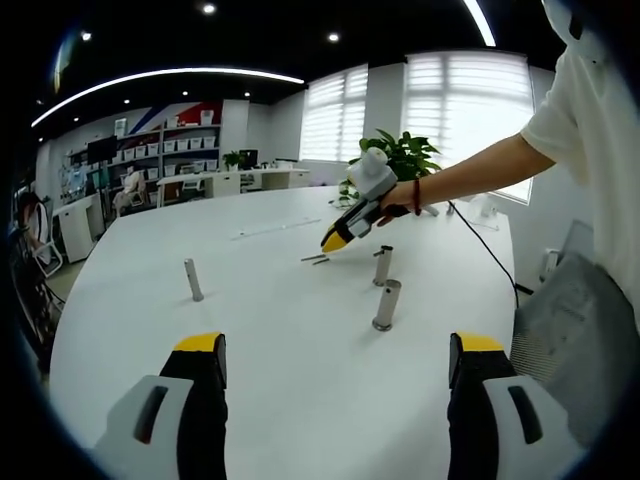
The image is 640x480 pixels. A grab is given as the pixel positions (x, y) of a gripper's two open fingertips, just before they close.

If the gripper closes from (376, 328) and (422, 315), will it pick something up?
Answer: No

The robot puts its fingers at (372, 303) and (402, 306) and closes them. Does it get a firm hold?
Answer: Yes

